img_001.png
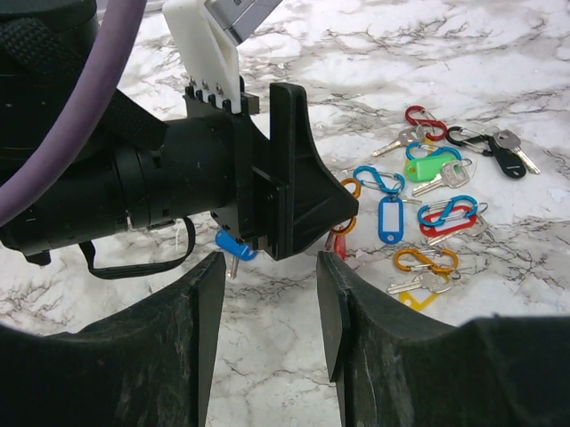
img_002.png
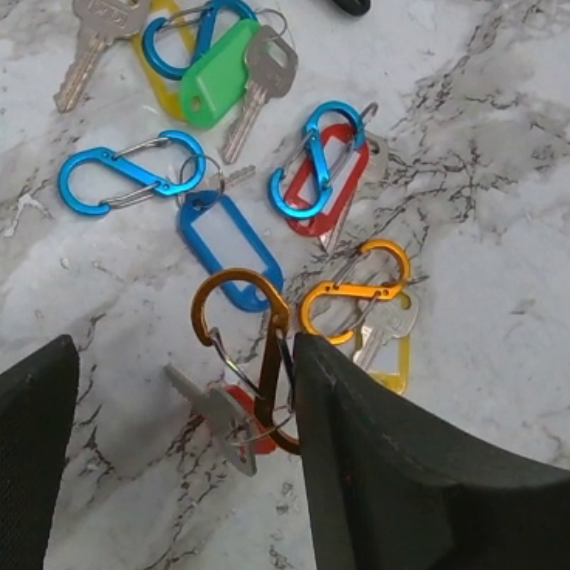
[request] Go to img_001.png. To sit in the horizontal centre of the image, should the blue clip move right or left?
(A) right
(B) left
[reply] B
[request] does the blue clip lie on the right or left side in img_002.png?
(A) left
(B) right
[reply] A
